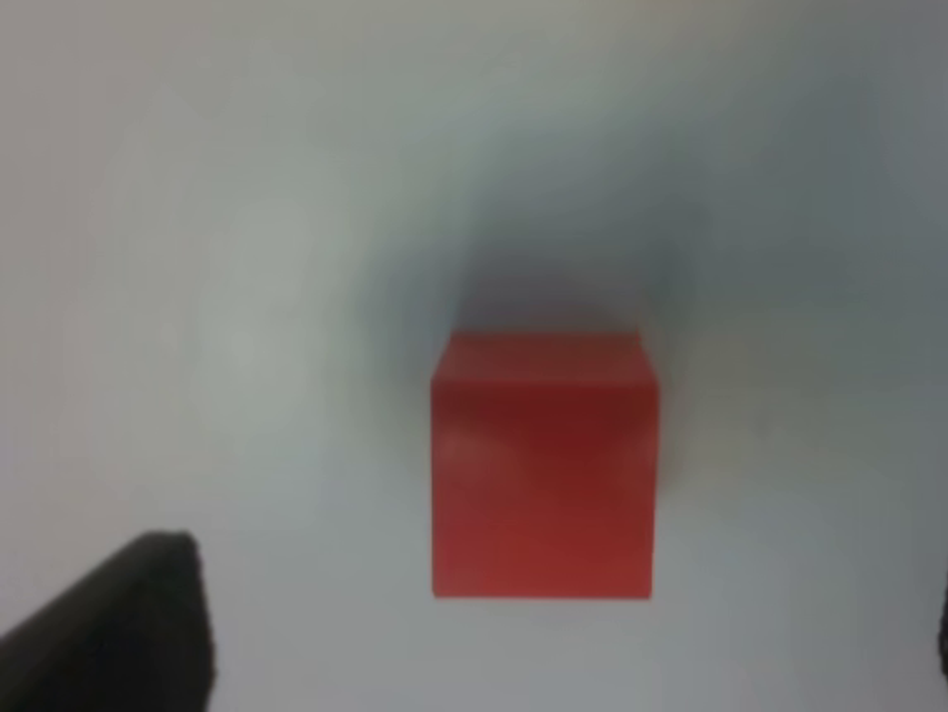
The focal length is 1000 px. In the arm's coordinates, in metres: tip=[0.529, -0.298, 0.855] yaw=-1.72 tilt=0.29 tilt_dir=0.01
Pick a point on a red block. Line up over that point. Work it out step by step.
Red block: pixel (541, 418)
Where the gripper would land: (552, 456)
Gap right in the image ≈ -0.001 m
Gap up in the image ≈ 0.007 m
Image right, in the arm's axes = (cos(yaw), sin(yaw)) = (cos(-1.72), sin(-1.72)) = (-0.149, -0.989)
Image up, in the arm's axes = (-sin(yaw), cos(yaw)) = (0.989, -0.149)
Move = gap right × image right + gap up × image up = -0.001 × (-0.149, -0.989) + 0.007 × (0.989, -0.149) = (0.007, 0.000) m
New position = tip + move = (0.529, -0.298) + (0.007, 0.000) = (0.536, -0.298) m
Length of the move = √(0.007² + 0.000²) = 0.007 m
Lined up before moving (within 0.02 m)? 0.007 < 0.02, so yes
